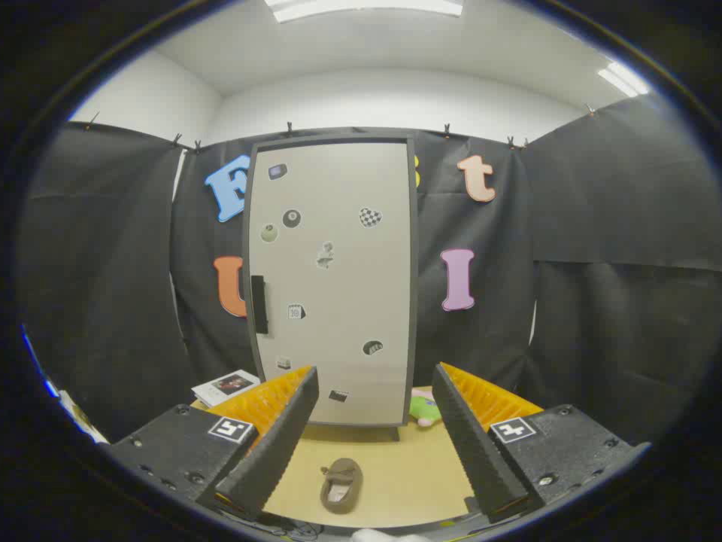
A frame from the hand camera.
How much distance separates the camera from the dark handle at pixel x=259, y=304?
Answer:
Approximately 44 centimeters.
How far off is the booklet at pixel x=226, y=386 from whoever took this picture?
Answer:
Approximately 65 centimeters.
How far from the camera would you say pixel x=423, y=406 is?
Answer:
Approximately 68 centimeters.
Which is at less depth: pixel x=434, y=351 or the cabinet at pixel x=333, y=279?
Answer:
The cabinet at pixel x=333, y=279.
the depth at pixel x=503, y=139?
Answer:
Approximately 101 centimeters.
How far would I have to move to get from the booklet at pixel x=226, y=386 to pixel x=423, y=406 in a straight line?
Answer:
Approximately 68 centimeters.
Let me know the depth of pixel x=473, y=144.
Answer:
Approximately 100 centimeters.
